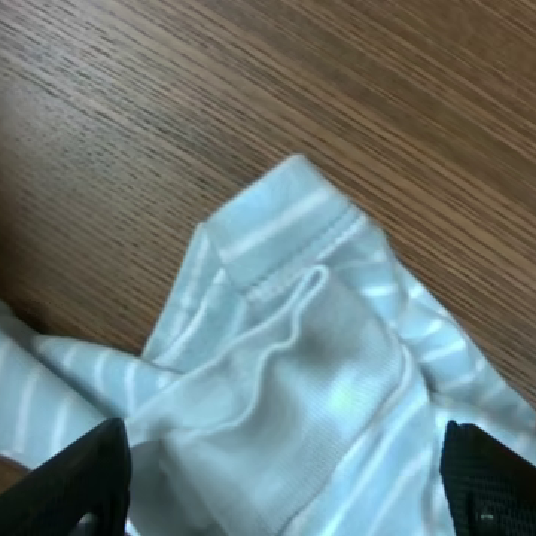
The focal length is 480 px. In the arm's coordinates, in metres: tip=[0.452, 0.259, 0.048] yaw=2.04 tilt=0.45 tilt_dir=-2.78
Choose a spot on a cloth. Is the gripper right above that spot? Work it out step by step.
Cloth: pixel (294, 389)
Spot straight below the gripper: (290, 393)
Gap right in the image ≈ 0.000 m
Gap up in the image ≈ 0.001 m
Image right, in the arm's axes = (cos(yaw), sin(yaw)) = (cos(2.04), sin(2.04)) = (-0.452, 0.892)
Image up, in the arm's axes = (-sin(yaw), cos(yaw)) = (-0.892, -0.452)
Move = gap right * image right + gap up * image up = 0.000 * (-0.452, 0.892) + 0.001 * (-0.892, -0.452) = (-0.001, 0.000) m
New position = tip + move = (0.452, 0.259) + (-0.001, 0.000) = (0.451, 0.259) m
Length of the move = sqrt((-0.001)^2 + 0.000^2) = 0.001 m
Lined up (within 0.02 m)? 0.001 < 0.02, so yes
